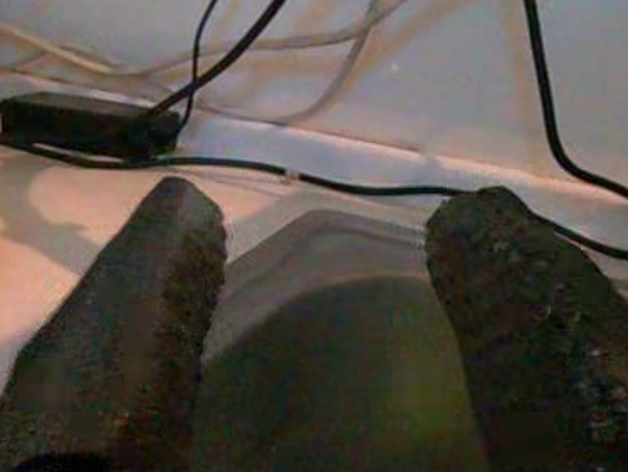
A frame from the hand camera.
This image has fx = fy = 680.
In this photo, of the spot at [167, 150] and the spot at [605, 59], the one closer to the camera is the spot at [605, 59].
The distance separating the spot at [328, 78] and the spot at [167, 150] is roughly 14 cm.
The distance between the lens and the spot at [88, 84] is 55 cm.
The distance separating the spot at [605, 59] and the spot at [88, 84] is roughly 39 cm.
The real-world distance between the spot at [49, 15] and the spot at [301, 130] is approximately 25 cm.
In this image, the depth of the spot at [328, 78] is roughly 48 cm.
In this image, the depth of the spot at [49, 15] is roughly 55 cm.
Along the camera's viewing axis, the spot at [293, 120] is 51 cm out.
